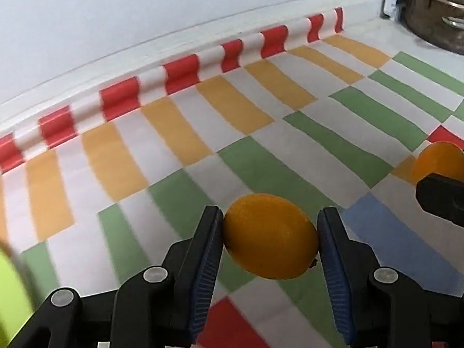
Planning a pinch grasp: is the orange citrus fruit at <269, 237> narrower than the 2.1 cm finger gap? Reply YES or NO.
NO
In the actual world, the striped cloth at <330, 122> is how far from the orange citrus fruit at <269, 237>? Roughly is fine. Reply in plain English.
Roughly 23 cm.
